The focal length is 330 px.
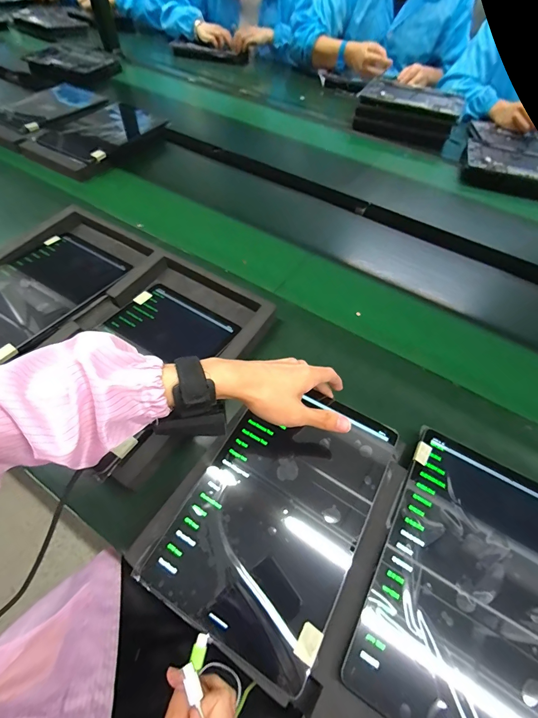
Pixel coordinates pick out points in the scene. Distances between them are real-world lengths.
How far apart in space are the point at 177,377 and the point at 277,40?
4.690 feet

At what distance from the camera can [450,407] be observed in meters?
0.432

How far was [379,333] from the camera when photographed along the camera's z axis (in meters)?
0.531

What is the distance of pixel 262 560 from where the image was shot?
1.033 feet

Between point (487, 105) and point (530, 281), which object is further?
point (487, 105)

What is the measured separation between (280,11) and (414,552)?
1.625 meters

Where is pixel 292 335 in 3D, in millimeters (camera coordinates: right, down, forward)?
(35, -34, 492)

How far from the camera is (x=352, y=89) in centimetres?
105.5

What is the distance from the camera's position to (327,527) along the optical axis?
12.98 inches

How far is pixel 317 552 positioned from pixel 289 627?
0.208 feet

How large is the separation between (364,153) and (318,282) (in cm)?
51.4

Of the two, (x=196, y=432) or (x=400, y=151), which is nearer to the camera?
(x=196, y=432)

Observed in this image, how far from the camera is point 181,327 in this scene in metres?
0.468

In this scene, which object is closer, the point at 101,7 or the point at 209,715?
the point at 209,715

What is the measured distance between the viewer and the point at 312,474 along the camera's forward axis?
13.99 inches

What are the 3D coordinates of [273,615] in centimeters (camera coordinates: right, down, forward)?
(0.4, 22.5, 29.3)

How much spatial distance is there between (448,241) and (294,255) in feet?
0.992

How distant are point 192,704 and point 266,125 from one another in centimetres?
129.1

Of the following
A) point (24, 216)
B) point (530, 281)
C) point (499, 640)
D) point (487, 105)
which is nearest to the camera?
point (499, 640)

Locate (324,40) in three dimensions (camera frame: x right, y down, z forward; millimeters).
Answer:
(174, -1008, 1054)

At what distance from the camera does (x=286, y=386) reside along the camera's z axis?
0.315 meters

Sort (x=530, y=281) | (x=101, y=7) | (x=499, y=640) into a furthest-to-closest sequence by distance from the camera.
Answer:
1. (x=101, y=7)
2. (x=530, y=281)
3. (x=499, y=640)

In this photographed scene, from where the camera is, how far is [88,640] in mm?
409
